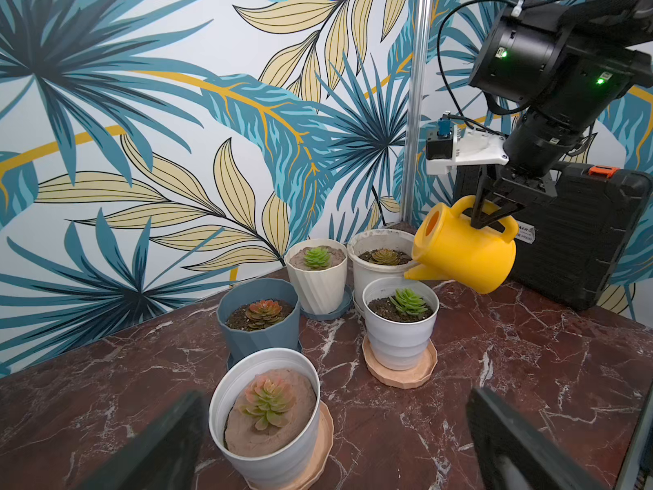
**Question:** Range to the spot at column 427, row 66?
**Answer:** 86.7 cm

**Question:** Which object, the yellow watering can seen at column 466, row 258 or the green succulent seen at column 410, row 302, has more distance to the camera?
**Answer:** the green succulent

**Question:** What's the depth to the white pot seen at column 400, row 340?
**Answer:** 43.4 cm

**Question:** From where this photo was taken, how far away is the spot at column 573, row 157?
**Answer:** 62.4 cm

**Question:** How far from the camera would you say the spot at column 406, row 305 is?
**Answer:** 47.1 cm

